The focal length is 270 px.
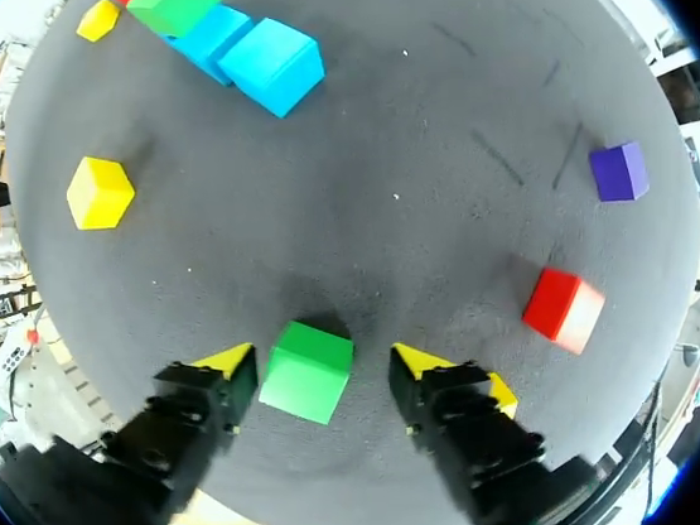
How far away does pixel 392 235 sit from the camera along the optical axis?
111 millimetres

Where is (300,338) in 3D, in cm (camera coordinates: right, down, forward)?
(-1.9, 3.1, 10.3)

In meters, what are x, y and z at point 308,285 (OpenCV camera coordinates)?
(-0.018, 0.010, 0.116)

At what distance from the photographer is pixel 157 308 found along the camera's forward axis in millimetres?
122

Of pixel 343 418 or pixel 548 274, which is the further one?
pixel 343 418

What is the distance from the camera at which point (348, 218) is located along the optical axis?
111 mm

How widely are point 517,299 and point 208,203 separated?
0.518ft

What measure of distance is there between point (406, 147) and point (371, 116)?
0.02 metres

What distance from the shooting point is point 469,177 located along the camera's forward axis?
0.349 feet

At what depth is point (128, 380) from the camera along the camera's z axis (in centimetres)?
13.3

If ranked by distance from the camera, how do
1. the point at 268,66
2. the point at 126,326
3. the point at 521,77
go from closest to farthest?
the point at 268,66 → the point at 521,77 → the point at 126,326

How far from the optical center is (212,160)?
0.11m

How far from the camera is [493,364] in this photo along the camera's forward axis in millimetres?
120

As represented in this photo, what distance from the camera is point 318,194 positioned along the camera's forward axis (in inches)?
4.33

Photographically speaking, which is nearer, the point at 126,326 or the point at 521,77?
the point at 521,77

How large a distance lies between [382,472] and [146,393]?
0.17 meters

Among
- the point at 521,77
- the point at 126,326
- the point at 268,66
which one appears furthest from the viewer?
the point at 126,326

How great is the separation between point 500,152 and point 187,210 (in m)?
0.15

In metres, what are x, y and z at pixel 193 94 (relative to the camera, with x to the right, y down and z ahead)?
(-0.083, -0.090, 0.104)

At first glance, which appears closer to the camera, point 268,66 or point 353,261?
point 268,66

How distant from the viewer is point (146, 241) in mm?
116

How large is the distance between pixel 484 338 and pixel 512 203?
67mm

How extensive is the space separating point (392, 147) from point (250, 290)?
0.298 ft
